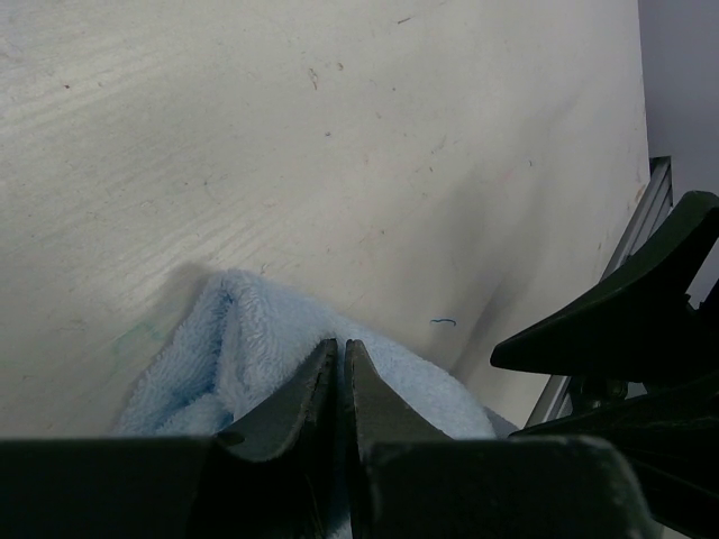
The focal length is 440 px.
Looking at this photo, what's the depth of the surface at (584, 341) in inches? Round it. Just the number.
Answer: 9
Range to the surface at (246, 272) in inches? Round it. Just the number.
Answer: 6
What distance separates the surface at (636, 283) from the surface at (246, 272) in inches? Round it. Just the number.
Answer: 7
depth of the surface at (61, 395)
Use inches. Round it. Just the number.
Answer: 4
Do you think the surface at (67, 89) or the surface at (226, 82) is closer to the camera?
Answer: surface at (67, 89)
quick check: the surface at (135, 421) or the surface at (636, 283) closer to cam?
Answer: surface at (135, 421)
Straight-line distance, the surface at (61, 395) to the surface at (226, 82) in inches? Round it. Just the number.
Answer: 4
